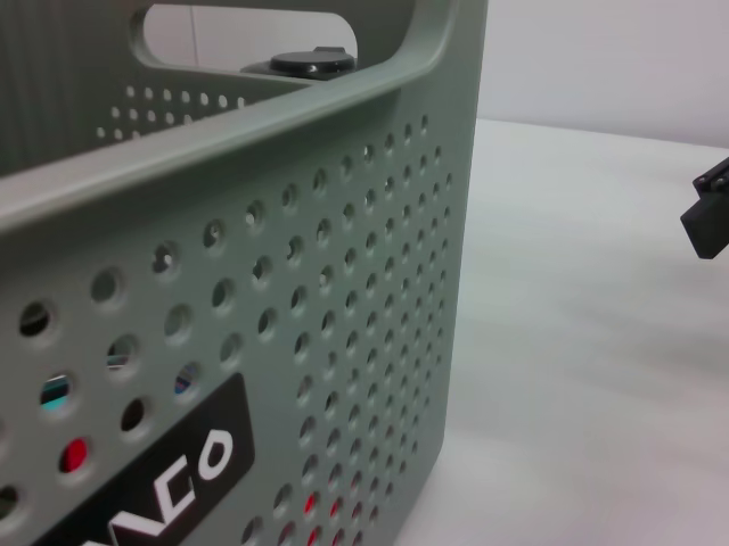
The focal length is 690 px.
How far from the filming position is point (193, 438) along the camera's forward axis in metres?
0.111

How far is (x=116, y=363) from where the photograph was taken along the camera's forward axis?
0.097m

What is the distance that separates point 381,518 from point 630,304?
0.778 feet

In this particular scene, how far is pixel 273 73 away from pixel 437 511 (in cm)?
24.0

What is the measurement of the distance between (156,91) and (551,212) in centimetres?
30.0

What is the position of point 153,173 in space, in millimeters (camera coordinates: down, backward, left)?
(-12, -83, 24)

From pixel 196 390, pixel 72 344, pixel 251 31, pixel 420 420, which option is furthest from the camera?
pixel 251 31

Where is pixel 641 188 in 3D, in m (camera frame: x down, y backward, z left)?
(-0.069, -0.542, -0.221)

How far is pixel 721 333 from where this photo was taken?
0.352m

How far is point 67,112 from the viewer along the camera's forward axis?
12.88 inches

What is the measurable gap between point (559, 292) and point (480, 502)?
0.572 ft

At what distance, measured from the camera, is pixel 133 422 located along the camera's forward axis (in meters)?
0.102

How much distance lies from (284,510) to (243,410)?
0.109ft

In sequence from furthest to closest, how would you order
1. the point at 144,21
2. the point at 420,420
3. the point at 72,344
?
the point at 144,21 → the point at 420,420 → the point at 72,344

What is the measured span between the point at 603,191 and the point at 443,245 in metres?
0.371

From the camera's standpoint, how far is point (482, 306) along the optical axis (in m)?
0.380

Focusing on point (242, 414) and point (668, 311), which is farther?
point (668, 311)

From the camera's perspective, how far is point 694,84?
650mm

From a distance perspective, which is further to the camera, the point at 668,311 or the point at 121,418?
the point at 668,311

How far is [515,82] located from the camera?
723mm

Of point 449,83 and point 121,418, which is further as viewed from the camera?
point 449,83

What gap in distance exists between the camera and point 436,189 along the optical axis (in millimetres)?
192

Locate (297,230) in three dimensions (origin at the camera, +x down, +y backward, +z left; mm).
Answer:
(-9, -128, 11)
